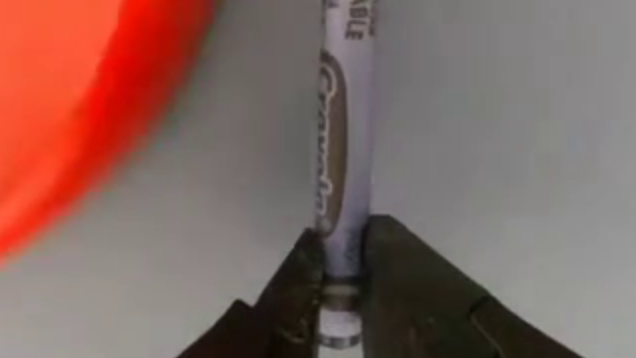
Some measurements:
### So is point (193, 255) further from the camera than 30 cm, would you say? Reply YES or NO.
NO

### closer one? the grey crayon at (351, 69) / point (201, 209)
the grey crayon at (351, 69)

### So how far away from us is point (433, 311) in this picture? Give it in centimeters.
7.4 cm

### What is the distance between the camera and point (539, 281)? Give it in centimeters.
13.0 cm

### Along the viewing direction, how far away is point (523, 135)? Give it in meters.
0.121 m

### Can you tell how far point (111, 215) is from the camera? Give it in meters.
0.122 m

